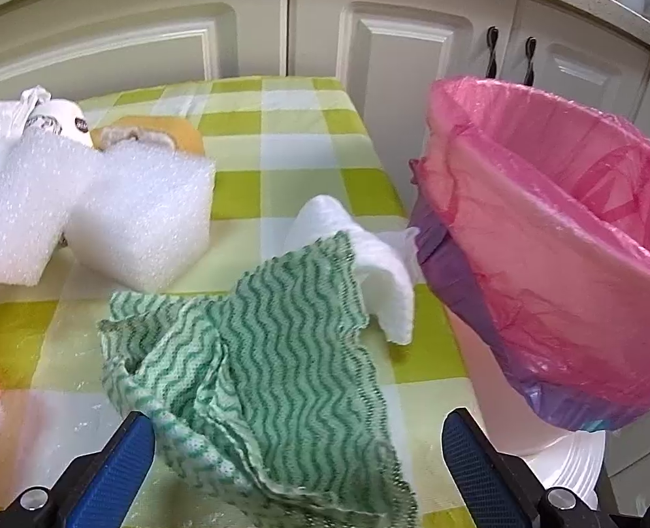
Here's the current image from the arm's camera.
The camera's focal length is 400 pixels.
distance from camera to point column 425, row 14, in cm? About 42.9 cm.
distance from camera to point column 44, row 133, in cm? About 16.2 cm.
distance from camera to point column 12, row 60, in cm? About 35.8 cm.
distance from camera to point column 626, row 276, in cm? About 12.9 cm.
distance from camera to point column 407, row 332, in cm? About 16.5 cm.
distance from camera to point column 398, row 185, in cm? About 61.0 cm.
